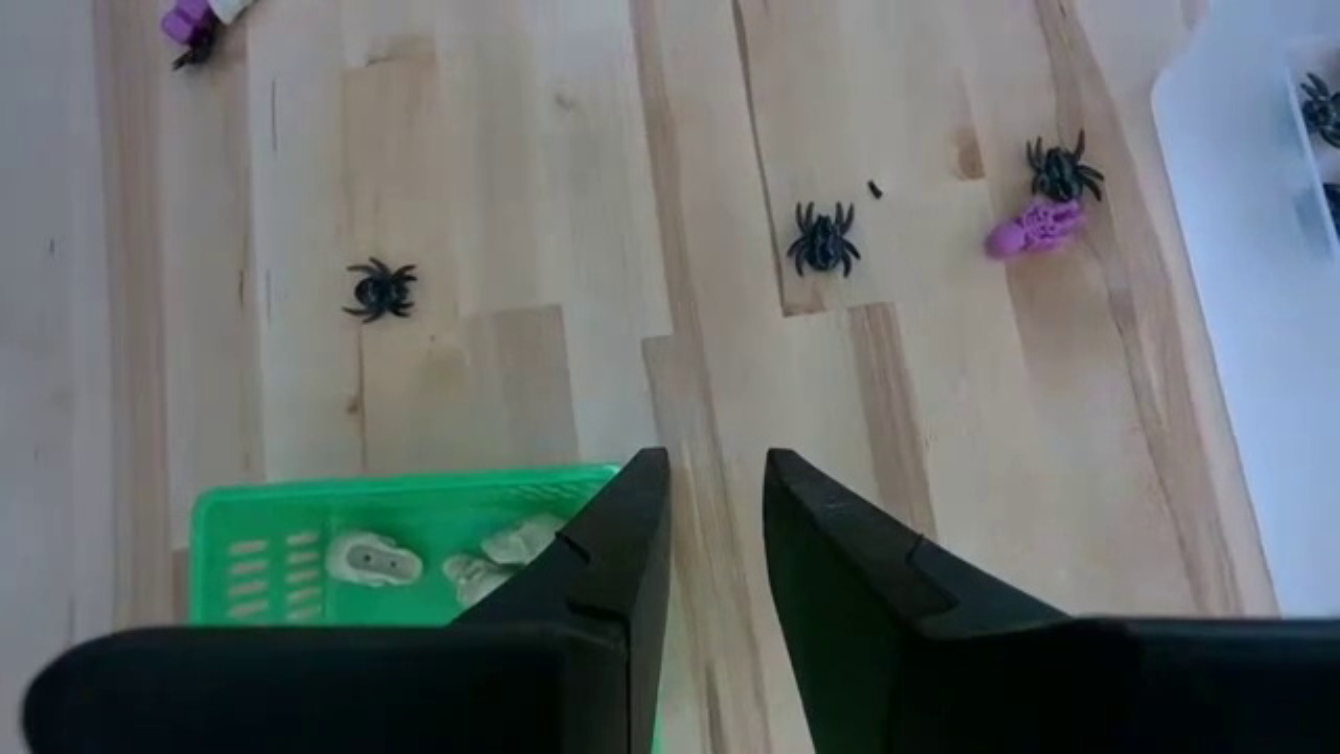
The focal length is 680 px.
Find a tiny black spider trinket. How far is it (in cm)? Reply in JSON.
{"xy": [1324, 103], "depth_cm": 25.3}
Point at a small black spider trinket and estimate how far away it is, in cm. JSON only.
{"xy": [384, 285], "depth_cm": 28.4}
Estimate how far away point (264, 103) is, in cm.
30.3
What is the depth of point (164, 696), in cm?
3.4
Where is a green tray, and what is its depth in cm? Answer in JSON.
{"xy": [266, 526], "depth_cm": 24.2}
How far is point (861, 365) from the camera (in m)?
0.261
